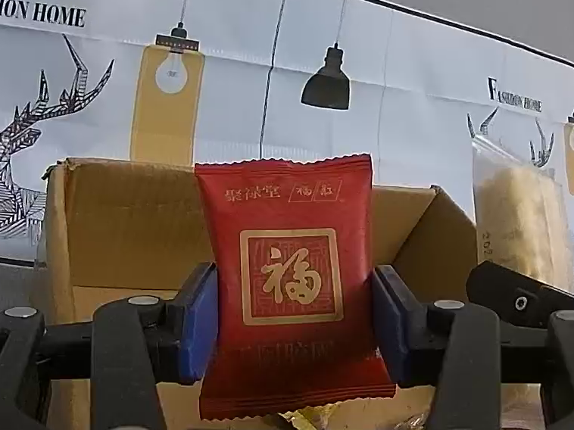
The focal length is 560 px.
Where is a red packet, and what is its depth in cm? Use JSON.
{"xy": [286, 225], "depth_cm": 14.8}
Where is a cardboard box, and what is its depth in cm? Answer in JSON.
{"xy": [123, 225], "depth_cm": 32.3}
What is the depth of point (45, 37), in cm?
44.9
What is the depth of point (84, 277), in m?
0.34
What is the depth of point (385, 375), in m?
0.14
